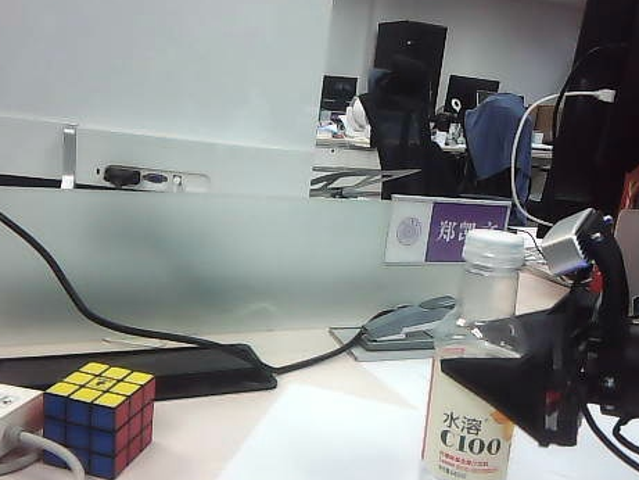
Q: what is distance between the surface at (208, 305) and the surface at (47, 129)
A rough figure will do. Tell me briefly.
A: Straight-line distance, the surface at (208, 305) to the surface at (47, 129): 30 cm.
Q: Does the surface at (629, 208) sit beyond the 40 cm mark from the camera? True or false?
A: true
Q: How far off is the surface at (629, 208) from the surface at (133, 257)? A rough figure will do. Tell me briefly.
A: A string stretched from the surface at (133, 257) to the surface at (629, 208) would measure 74 cm.
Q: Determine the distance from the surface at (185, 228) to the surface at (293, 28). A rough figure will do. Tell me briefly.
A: The distance of the surface at (185, 228) from the surface at (293, 28) is about 31 cm.
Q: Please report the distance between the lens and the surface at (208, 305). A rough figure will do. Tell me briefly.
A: The surface at (208, 305) is at a depth of 73 cm.
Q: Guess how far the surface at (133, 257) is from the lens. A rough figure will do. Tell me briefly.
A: From where the picture was taken, the surface at (133, 257) is about 68 cm away.
